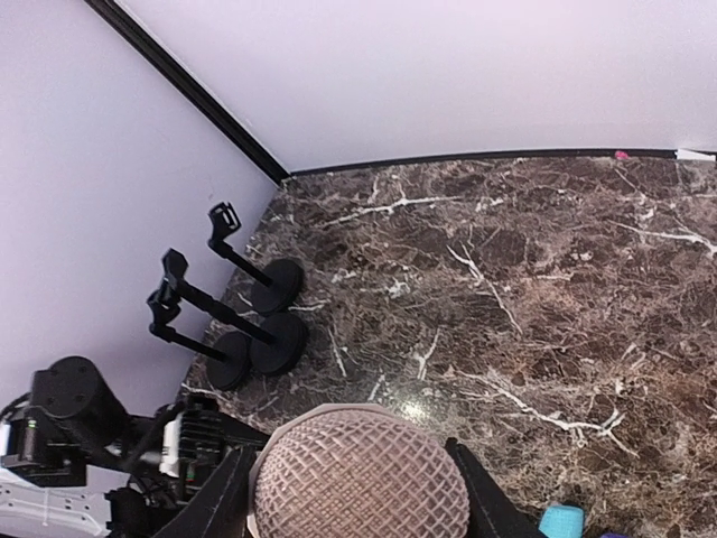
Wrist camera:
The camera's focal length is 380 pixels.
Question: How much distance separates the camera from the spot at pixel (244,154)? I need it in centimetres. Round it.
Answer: 85cm

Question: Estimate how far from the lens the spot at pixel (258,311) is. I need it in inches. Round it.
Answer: 26in

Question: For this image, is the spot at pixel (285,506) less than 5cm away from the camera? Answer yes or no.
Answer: no

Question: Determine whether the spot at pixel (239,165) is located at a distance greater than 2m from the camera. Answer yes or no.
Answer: no

